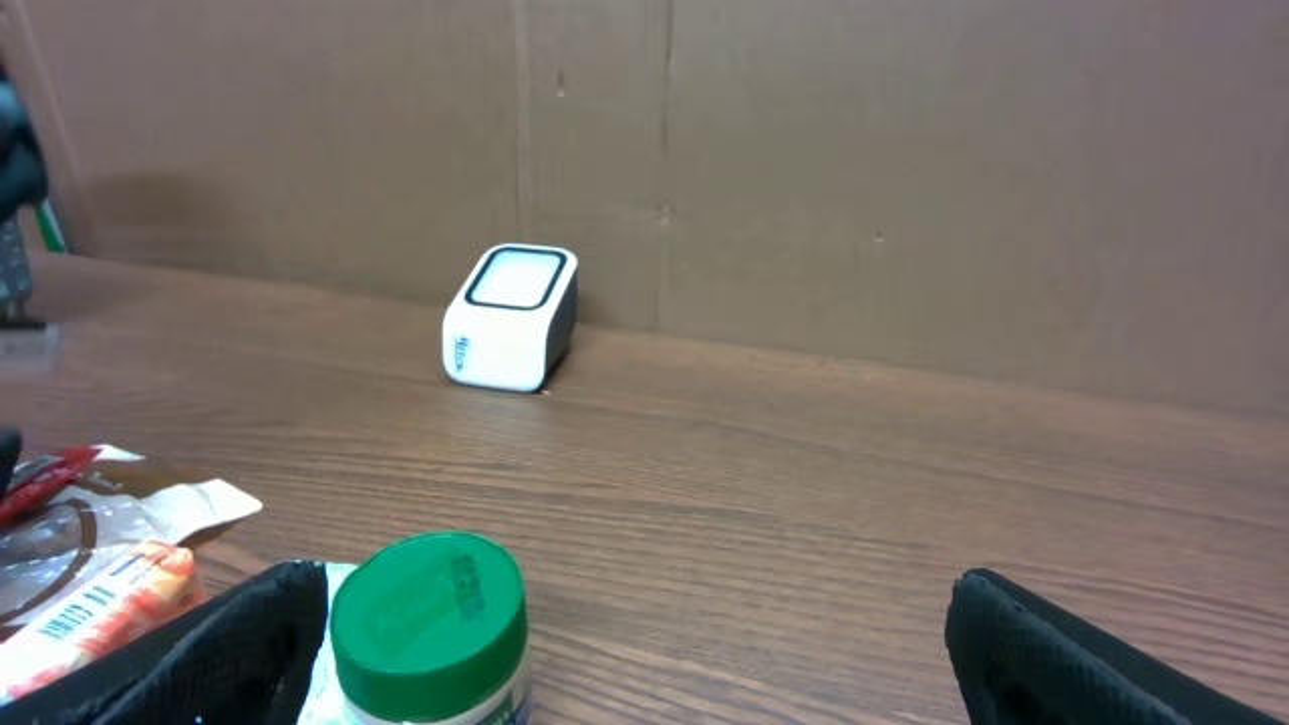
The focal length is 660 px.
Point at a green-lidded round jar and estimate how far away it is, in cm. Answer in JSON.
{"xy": [427, 607], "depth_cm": 22.4}
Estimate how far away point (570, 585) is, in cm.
34.4
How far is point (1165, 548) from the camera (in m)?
0.382
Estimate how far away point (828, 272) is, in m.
0.581
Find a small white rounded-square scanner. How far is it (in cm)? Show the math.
Pixel: (512, 311)
Edges: (450, 307), (573, 325)
Apparent size = √((573 − 450)² + (325 − 307)²) = 124 px
Physical size ≈ 10.4 cm
Distance = focal length × physical size ÷ apparent size = 660 × 10.4 ÷ 124 = 55.4 cm
